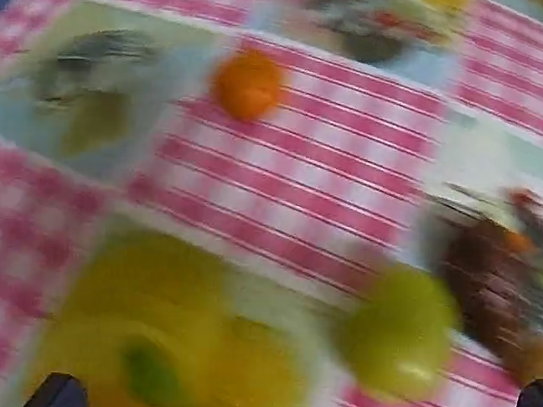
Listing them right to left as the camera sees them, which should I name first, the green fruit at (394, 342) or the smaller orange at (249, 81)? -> The green fruit.
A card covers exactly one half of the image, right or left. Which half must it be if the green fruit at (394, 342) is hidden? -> Right.
